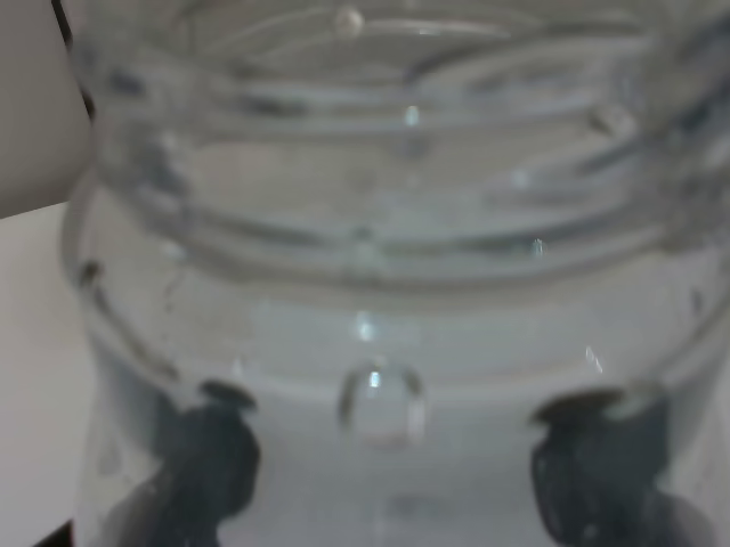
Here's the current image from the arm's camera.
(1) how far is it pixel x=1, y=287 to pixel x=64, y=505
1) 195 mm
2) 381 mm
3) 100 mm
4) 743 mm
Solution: 3
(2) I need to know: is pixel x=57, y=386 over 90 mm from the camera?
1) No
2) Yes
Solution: 2
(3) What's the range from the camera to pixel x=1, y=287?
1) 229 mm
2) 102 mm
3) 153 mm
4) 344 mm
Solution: 1
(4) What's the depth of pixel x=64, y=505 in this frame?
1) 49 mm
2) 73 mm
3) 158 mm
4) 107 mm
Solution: 3
